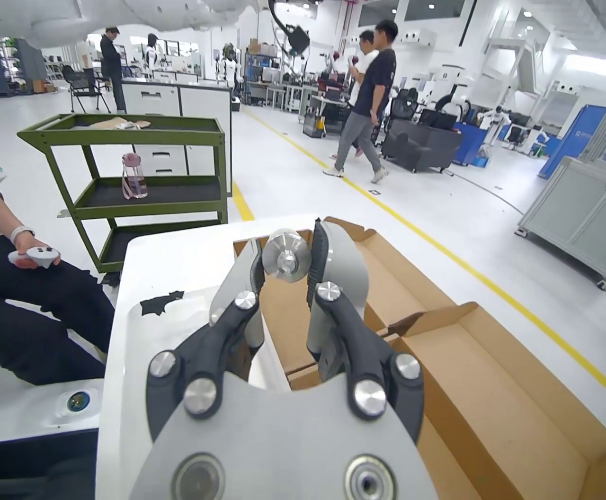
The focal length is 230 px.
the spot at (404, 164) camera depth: 327.8 cm
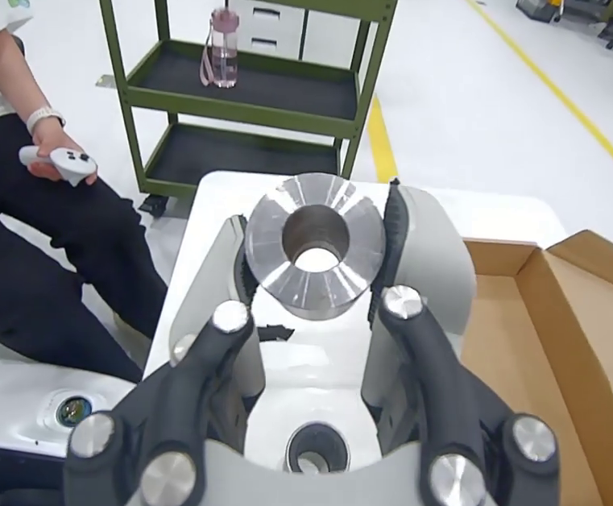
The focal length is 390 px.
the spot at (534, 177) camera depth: 165.0 cm
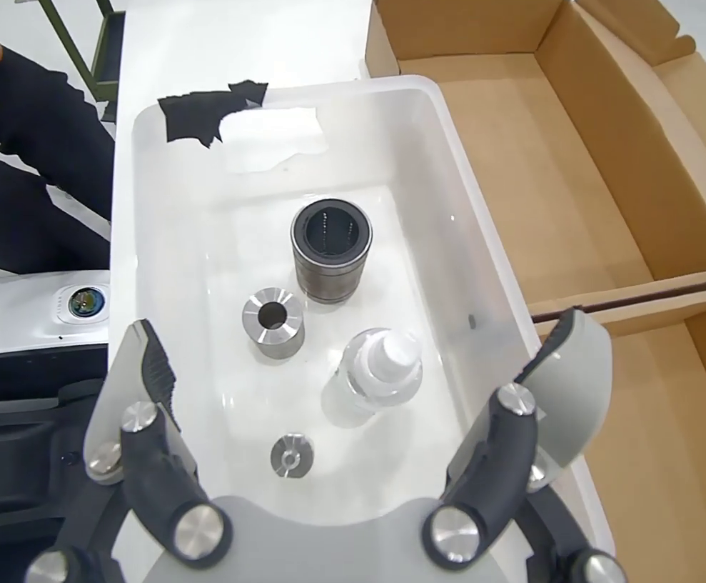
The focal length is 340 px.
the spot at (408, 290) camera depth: 27.9 cm
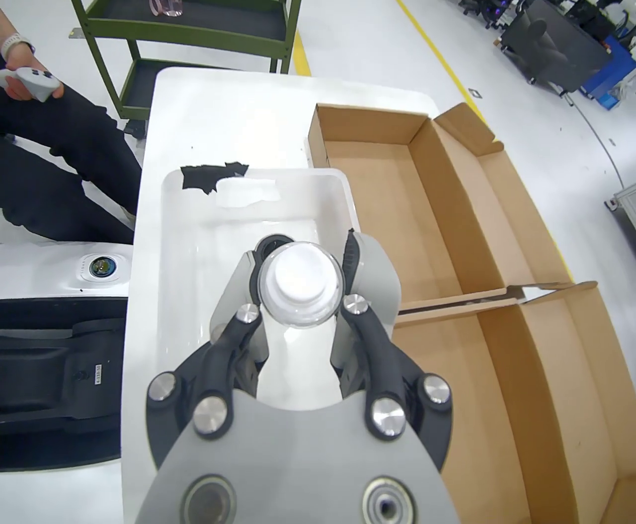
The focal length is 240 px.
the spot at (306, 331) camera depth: 29.8 cm
